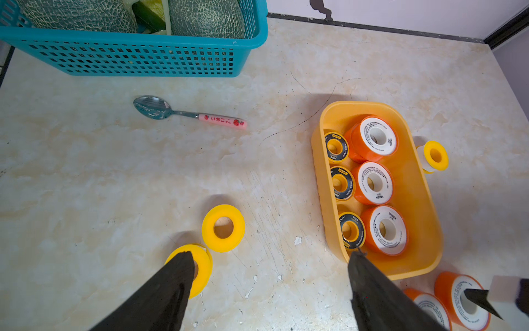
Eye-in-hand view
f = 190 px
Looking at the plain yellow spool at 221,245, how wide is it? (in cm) 5.6
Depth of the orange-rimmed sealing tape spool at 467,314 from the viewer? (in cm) 27.3
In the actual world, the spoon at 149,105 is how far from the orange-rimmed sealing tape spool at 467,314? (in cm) 56.1
